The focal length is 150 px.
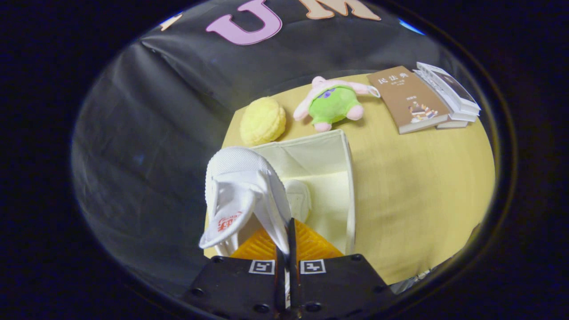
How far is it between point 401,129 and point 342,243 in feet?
1.056

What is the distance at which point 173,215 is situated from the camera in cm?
49.7

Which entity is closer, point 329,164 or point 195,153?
point 329,164

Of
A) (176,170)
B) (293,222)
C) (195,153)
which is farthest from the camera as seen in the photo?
(195,153)

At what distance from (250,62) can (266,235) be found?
772 millimetres

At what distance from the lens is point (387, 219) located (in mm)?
225

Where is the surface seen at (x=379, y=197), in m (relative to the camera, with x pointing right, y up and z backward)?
(0.188, -0.076, -0.253)

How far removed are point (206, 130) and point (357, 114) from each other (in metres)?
0.804

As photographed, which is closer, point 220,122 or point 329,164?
point 329,164

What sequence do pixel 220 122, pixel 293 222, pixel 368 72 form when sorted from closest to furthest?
pixel 293 222
pixel 368 72
pixel 220 122

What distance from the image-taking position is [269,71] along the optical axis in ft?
1.859

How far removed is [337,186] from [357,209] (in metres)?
0.072

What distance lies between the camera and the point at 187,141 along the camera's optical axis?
0.648 m

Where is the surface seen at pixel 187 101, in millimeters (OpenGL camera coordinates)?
(-582, 429, -613)

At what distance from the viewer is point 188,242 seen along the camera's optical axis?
0.522 m

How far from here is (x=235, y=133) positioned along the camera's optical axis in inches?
23.00

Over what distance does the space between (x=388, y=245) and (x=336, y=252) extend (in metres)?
0.237

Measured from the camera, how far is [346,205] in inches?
10.69

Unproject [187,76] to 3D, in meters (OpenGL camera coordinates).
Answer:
(-0.590, 0.603, -0.530)

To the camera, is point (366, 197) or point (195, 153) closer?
point (366, 197)

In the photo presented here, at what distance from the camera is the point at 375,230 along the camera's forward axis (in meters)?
0.228

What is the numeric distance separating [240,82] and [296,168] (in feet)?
2.210

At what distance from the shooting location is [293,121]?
0.438 m
